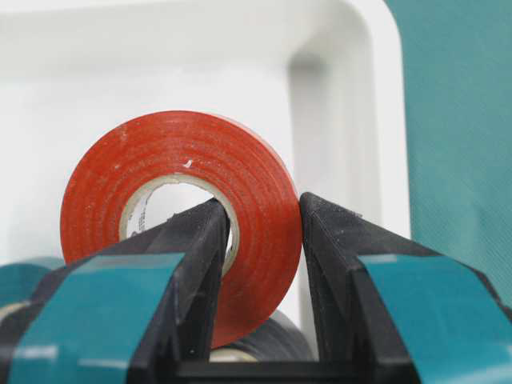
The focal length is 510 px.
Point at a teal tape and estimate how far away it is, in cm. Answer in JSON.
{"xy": [454, 328], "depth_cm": 7.0}
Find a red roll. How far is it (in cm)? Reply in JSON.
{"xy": [180, 144], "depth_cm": 13.6}
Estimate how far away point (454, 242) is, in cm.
21.7
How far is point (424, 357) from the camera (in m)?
0.070
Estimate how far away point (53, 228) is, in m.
0.232
